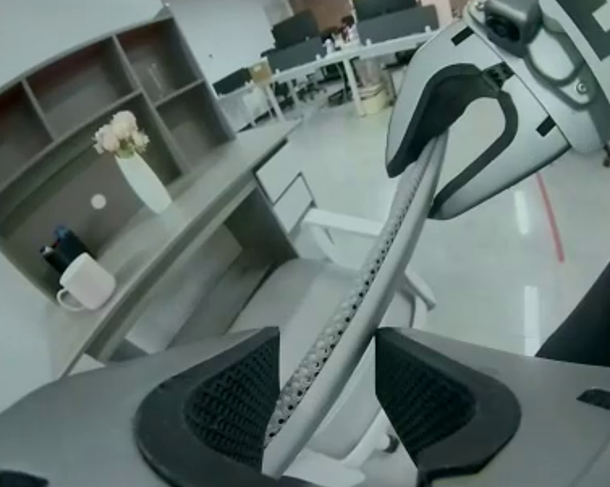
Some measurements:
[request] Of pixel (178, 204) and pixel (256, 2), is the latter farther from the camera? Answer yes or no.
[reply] yes
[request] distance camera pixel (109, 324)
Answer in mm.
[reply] ~438 millimetres
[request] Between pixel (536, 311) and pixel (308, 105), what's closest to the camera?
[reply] pixel (536, 311)
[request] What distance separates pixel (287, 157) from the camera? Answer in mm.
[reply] ~815 millimetres
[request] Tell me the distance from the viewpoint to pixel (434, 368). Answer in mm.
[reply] ~72 millimetres
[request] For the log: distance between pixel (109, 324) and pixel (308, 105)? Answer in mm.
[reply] ~4003 millimetres
